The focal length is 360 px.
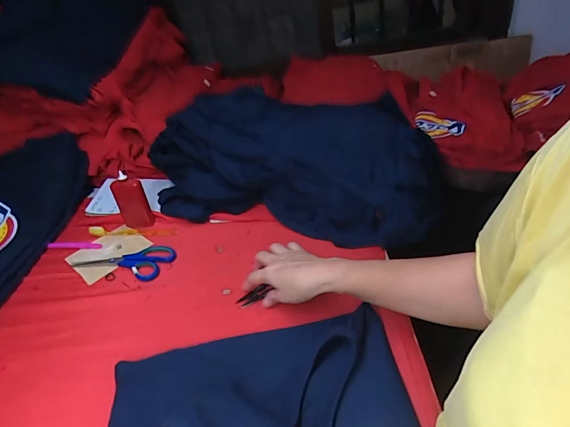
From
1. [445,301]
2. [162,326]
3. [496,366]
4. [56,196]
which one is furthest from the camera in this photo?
[56,196]

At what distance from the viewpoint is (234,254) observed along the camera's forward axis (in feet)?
2.082

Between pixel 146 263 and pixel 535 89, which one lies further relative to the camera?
pixel 535 89

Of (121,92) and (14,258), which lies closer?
(14,258)

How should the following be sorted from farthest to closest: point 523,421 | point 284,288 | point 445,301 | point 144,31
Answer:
point 144,31
point 284,288
point 445,301
point 523,421

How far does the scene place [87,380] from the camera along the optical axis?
0.476 metres

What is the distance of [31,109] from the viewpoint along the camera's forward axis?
819 millimetres

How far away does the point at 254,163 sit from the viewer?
690mm

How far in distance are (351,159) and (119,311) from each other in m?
0.468

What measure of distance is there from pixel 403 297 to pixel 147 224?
20.52 inches

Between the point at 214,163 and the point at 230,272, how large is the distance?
228 millimetres

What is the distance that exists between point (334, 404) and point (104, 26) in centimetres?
112.4

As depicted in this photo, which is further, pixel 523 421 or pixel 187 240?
pixel 187 240

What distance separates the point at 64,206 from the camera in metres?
0.773

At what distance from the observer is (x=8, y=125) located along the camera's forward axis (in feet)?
2.648

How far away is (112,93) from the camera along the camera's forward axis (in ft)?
2.723

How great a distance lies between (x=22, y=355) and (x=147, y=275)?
0.197 metres

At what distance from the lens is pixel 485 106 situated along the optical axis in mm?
921

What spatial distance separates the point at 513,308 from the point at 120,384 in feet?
1.416

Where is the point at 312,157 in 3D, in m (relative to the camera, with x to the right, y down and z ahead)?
(0.050, -0.102, 0.667)

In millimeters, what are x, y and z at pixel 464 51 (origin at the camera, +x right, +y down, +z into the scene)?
(540, -488, 1097)

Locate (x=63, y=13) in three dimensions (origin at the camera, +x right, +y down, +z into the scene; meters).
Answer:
(-0.615, -0.555, 1.009)

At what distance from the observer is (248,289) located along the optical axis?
0.549m
